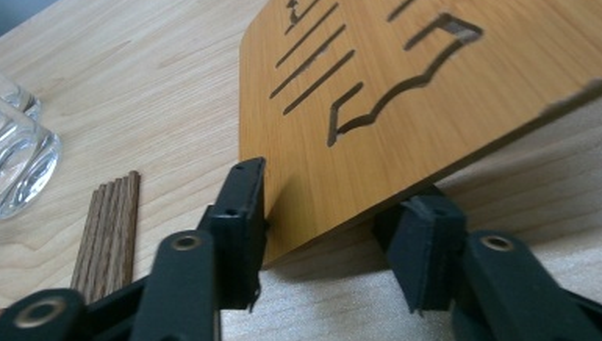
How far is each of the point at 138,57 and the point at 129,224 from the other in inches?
5.53

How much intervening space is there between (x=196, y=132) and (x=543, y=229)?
0.480ft

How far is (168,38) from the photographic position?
234mm

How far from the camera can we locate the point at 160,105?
0.643 ft

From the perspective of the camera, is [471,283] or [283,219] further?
[283,219]

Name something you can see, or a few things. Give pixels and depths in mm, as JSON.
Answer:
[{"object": "chopsticks", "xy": [108, 227], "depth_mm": 158}, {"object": "coaster", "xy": [401, 71], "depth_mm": 78}]

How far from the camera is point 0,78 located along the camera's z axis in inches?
9.82

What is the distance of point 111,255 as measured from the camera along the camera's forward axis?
149 mm

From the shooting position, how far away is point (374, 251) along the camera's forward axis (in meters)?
0.107

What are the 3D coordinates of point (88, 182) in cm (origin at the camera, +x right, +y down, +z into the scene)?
(-12.0, 0.7, 18.9)

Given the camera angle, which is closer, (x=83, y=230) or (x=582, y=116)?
(x=582, y=116)

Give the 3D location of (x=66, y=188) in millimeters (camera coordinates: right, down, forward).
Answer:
(-137, 11, 194)

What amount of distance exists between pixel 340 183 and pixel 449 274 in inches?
1.19

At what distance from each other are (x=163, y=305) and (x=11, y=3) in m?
1.833

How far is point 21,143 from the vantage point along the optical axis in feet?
0.637

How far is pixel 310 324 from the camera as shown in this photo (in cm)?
10.4

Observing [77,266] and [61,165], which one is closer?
[77,266]

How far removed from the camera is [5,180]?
19.1cm
